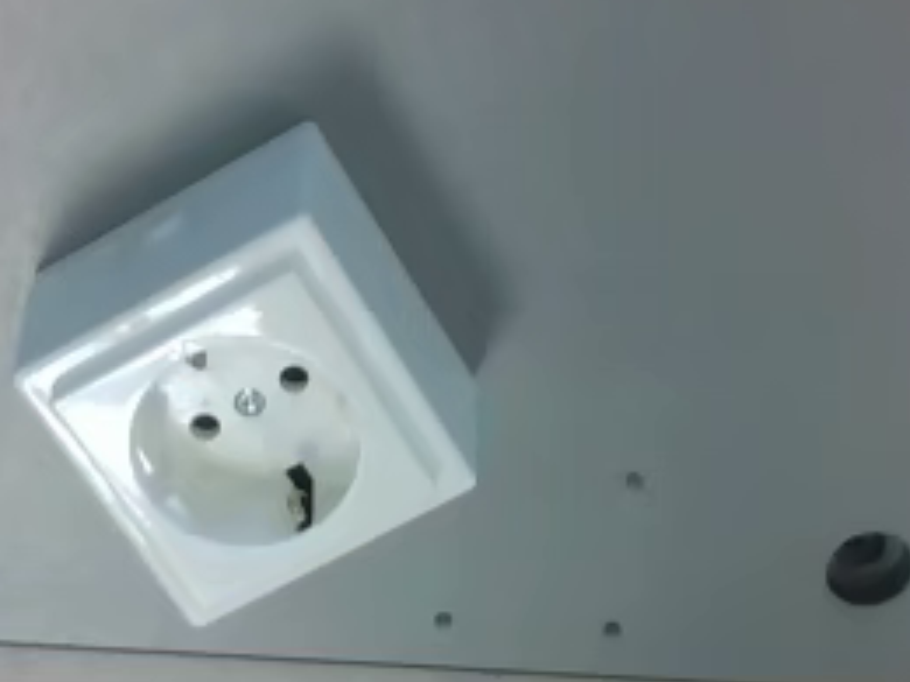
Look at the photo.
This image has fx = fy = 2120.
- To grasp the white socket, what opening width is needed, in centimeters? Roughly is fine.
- 7 cm
